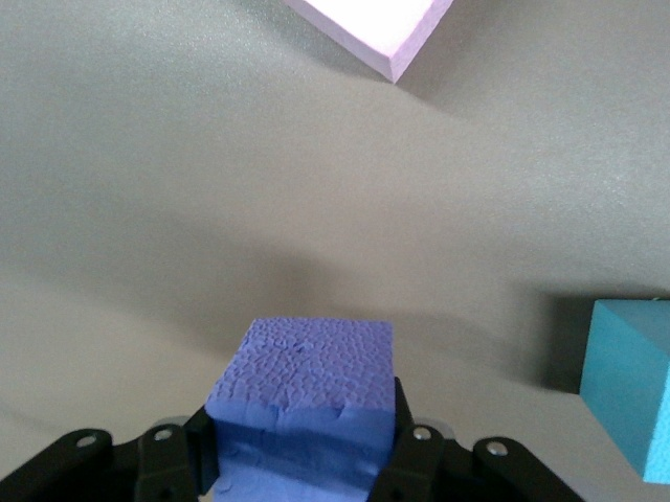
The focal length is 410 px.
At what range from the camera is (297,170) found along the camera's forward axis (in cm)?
21.1

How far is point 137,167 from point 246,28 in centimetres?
9.4

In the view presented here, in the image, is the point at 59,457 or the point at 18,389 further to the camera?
the point at 18,389

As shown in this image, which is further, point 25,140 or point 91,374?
point 91,374

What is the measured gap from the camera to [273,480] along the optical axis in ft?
0.402

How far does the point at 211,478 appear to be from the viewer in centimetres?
8.8

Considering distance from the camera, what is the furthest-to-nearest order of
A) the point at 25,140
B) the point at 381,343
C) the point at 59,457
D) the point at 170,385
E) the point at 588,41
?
1. the point at 170,385
2. the point at 25,140
3. the point at 588,41
4. the point at 381,343
5. the point at 59,457

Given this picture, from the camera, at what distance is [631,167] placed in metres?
0.192

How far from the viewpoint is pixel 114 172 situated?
0.223 meters

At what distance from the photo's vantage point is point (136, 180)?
22.3 centimetres

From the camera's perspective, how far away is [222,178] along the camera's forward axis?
21.7cm

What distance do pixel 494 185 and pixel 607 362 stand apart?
103mm

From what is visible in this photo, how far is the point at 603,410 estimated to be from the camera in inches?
7.88

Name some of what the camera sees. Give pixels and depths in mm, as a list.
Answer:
- purple block (304, 402): 117 mm

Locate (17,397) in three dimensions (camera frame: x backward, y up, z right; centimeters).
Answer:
(-27.8, -9.9, -22.1)

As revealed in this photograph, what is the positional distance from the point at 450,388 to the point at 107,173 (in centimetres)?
23.1

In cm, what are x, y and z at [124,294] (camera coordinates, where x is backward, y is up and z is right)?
(-24.5, -2.4, -13.0)

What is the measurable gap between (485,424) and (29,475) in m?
0.222
